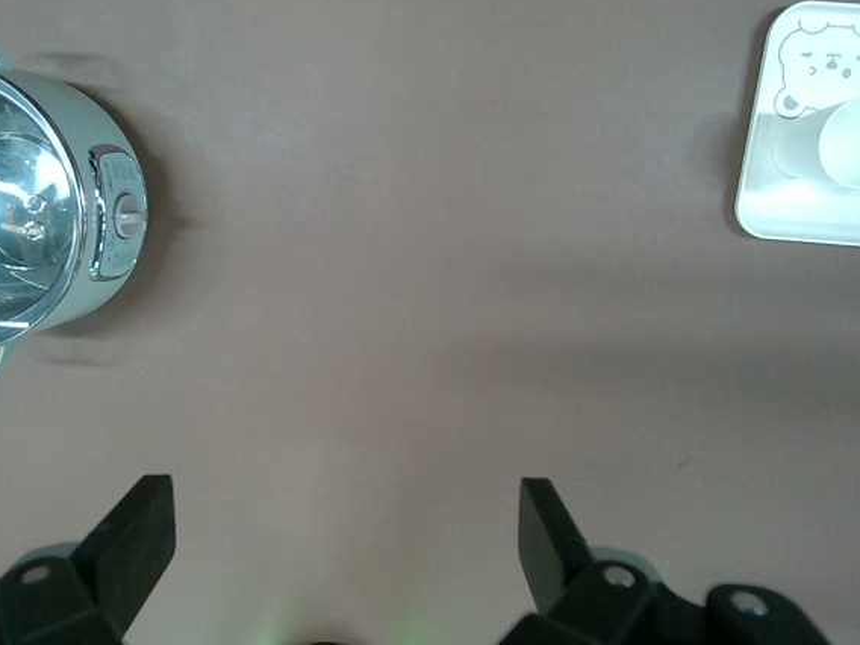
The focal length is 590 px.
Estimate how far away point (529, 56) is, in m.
0.568
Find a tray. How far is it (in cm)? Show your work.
Location: (788, 208)
Endpoints: (798, 3), (798, 241)
Span in the image = 241 − 3 = 238 px
Physical span ≈ 22.3 cm
Depth = focal length × physical span / span in the image = 590 × 22.3 / 238 = 55.3 cm
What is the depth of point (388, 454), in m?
0.647
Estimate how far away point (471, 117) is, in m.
0.581
